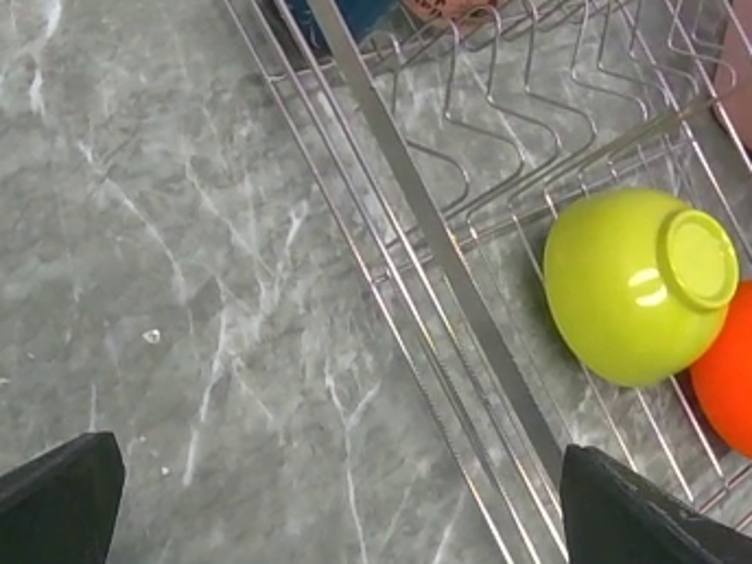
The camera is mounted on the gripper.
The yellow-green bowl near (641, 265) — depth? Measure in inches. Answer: 16.8
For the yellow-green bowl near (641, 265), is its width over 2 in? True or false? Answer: True
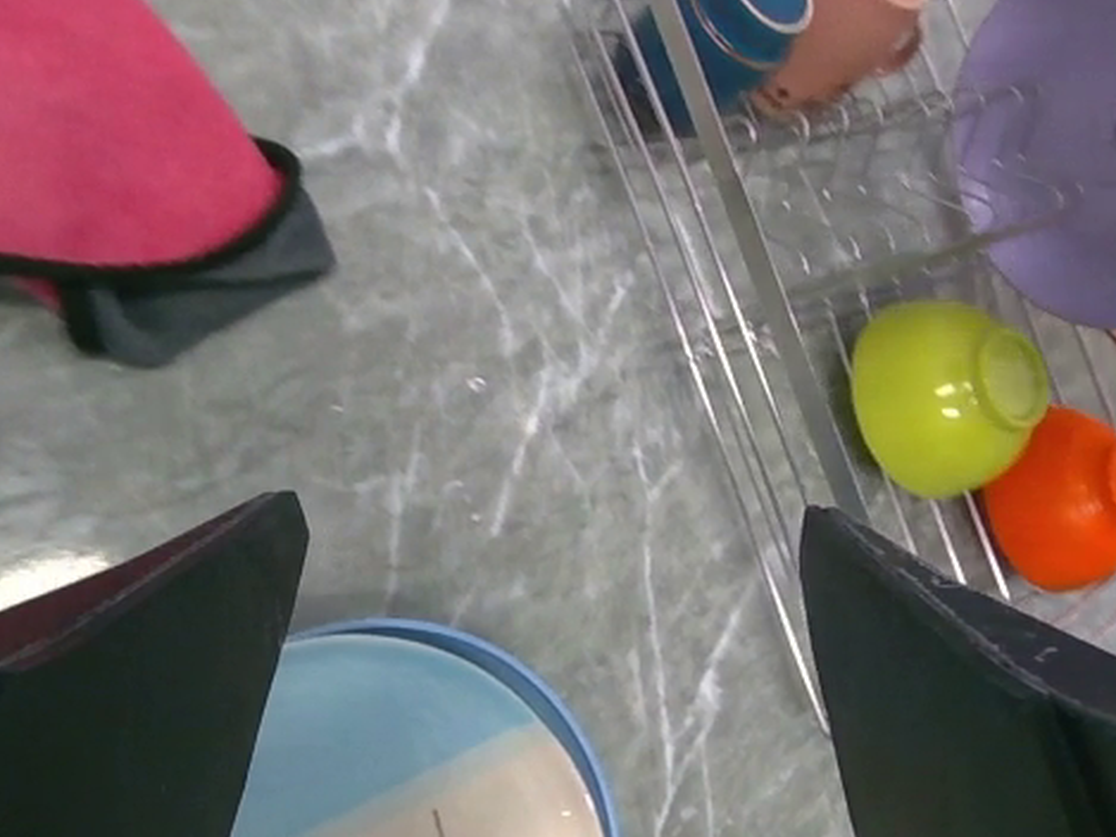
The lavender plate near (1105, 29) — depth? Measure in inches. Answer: 19.1
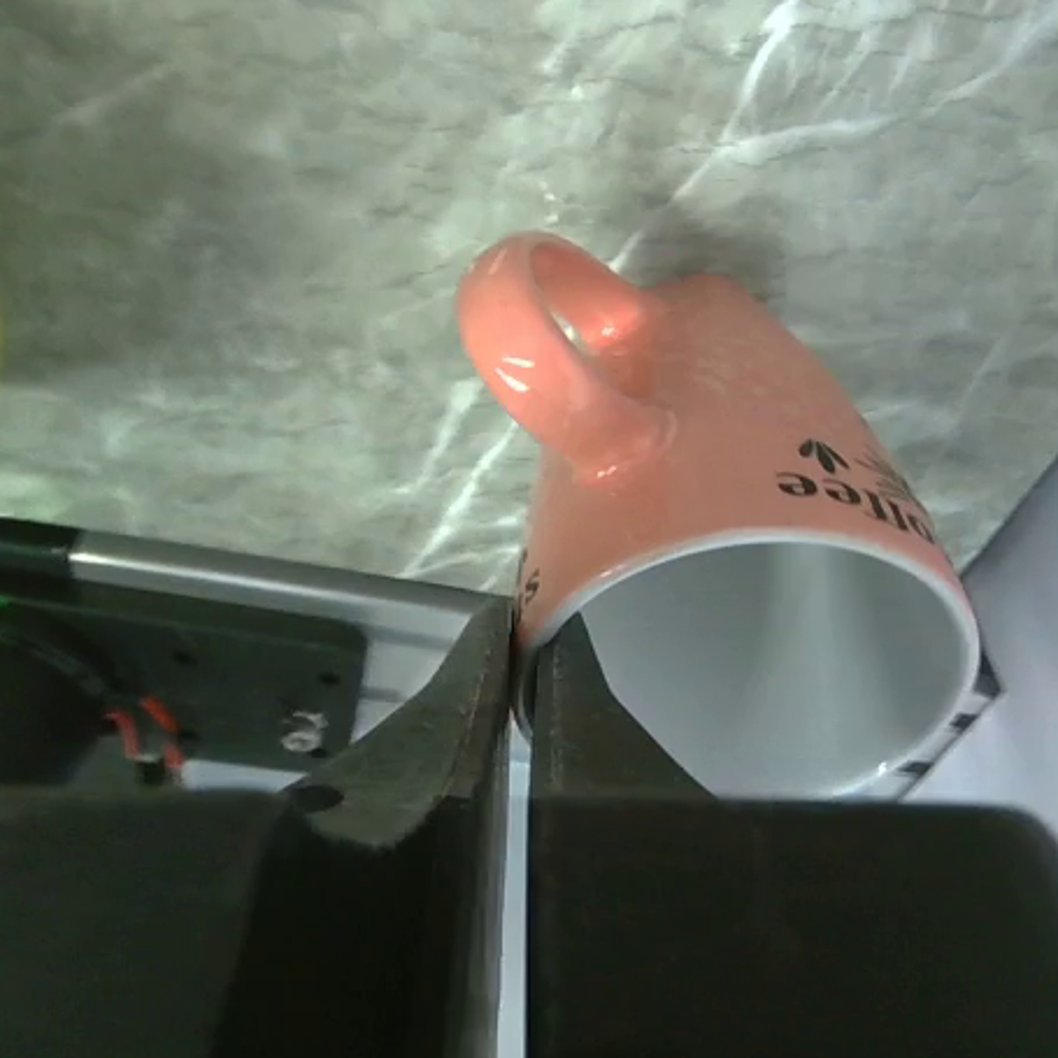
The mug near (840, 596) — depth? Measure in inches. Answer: 6.4
